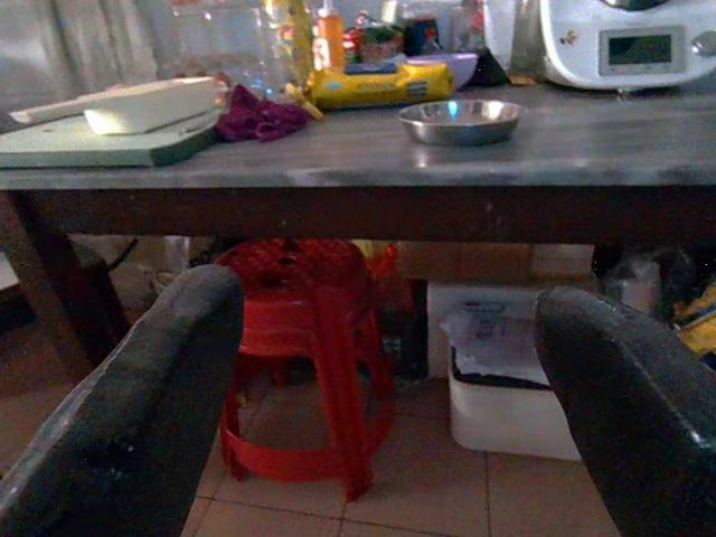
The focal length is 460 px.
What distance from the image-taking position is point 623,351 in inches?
2.78

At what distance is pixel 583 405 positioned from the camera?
3.24 inches

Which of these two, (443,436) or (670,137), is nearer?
(670,137)

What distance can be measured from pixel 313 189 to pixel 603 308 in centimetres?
44.8

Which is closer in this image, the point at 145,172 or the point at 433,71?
the point at 145,172

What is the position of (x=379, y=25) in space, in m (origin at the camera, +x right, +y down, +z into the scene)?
(0.036, -0.490, 0.903)

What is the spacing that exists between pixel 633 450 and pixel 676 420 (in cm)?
1.1

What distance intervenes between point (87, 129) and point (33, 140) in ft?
0.253

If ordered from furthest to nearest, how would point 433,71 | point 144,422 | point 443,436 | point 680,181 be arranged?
point 443,436 > point 433,71 > point 680,181 > point 144,422

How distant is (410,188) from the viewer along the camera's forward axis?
1.600ft

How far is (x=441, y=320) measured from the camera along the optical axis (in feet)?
3.515

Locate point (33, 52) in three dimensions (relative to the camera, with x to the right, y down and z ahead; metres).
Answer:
(-0.856, -0.566, 1.171)

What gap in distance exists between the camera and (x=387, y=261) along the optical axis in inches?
43.27

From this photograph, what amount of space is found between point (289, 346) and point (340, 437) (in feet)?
0.718

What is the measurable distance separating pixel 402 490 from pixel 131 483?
3.173 ft

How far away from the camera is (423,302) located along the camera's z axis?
112.3cm

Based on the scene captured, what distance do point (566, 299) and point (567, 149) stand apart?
0.449 meters

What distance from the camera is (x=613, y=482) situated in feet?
0.243

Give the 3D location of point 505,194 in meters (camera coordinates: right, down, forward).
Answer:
(0.150, -0.078, 0.473)

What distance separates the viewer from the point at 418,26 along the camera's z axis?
94.6 centimetres

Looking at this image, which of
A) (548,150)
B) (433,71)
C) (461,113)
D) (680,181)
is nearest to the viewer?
(680,181)

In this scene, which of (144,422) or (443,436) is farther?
(443,436)

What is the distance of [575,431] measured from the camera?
8.7 cm
